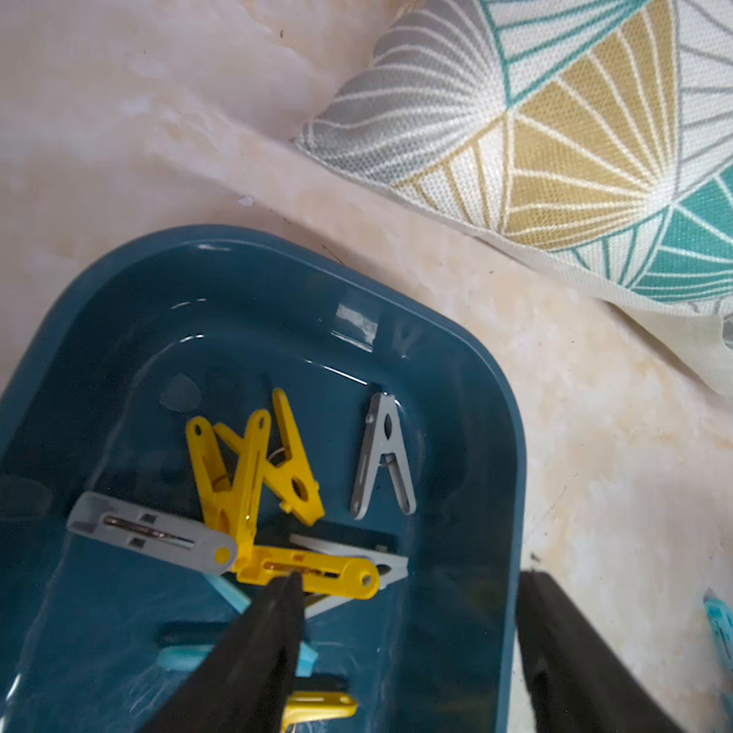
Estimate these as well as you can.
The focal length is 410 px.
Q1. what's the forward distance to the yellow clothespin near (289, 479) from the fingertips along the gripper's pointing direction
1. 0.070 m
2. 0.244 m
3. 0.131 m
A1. 1.

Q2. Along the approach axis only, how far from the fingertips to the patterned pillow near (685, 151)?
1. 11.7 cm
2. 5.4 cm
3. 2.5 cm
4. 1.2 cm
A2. 1.

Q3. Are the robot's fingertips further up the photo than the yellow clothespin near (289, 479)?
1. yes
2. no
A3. 2.

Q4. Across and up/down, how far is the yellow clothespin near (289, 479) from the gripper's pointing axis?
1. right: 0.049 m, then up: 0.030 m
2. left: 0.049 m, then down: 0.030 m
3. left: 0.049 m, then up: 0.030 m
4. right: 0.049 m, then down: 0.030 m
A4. 2.

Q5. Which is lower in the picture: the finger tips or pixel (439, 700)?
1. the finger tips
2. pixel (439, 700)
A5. 2.

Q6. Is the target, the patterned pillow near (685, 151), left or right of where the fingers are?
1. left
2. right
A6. 2.

